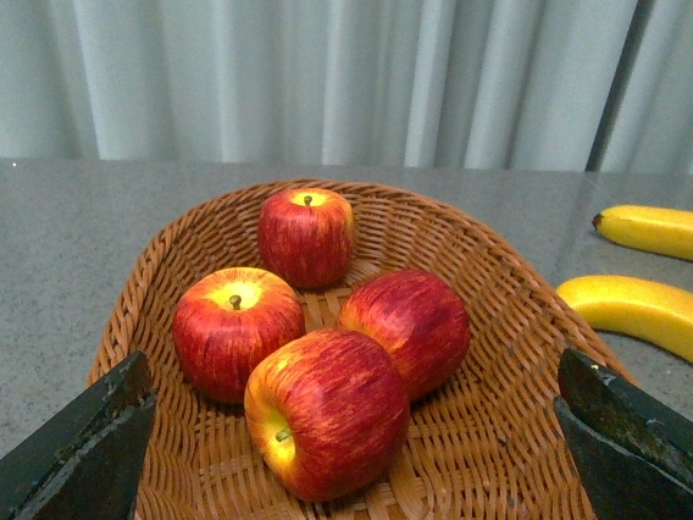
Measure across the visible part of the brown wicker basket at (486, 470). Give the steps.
Physical size ≈ 24.1 cm
Edge pixels: (95, 360), (616, 358)
Size in the image = sqrt((616 - 95)^2 + (360 - 358)^2) = 521 px
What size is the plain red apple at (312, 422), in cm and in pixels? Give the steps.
Physical size ≈ 7.0 cm
Edge pixels: (262, 455), (396, 370)
Size in the image = sqrt((396 - 262)^2 + (455 - 370)^2) = 159 px
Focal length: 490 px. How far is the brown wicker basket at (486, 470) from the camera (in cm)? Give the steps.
Distance from the camera = focal length * physical size / size in the image = 490 * 24.1 / 521 = 22.7 cm
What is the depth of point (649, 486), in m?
0.075
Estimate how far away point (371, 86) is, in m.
0.614
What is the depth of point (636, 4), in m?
0.543
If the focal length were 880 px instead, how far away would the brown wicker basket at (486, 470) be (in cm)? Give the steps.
Distance from the camera = focal length * physical size / size in the image = 880 * 24.1 / 521 = 40.7 cm
